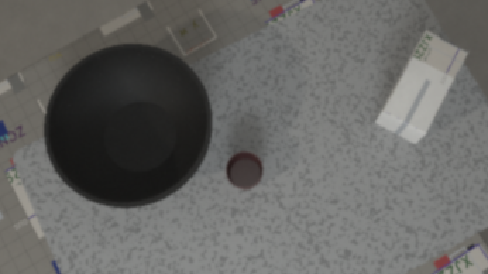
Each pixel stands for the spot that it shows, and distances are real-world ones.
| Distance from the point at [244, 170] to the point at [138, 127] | 12.7 cm |
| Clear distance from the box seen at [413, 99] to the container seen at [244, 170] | 13.6 cm |
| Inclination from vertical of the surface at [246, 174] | 90° |
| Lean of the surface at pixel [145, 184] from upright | 46° |
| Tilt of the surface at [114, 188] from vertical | 40° |
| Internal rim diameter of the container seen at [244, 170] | 3.8 cm |
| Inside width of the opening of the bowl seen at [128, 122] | 16.1 cm |
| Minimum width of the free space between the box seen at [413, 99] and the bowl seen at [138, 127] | 17.7 cm |
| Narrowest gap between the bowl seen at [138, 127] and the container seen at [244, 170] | 2.8 cm |
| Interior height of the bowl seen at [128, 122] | 6.3 cm |
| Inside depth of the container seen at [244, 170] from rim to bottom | 2.6 cm |
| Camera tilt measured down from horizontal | 78° |
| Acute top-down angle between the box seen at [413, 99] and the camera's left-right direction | 60° |
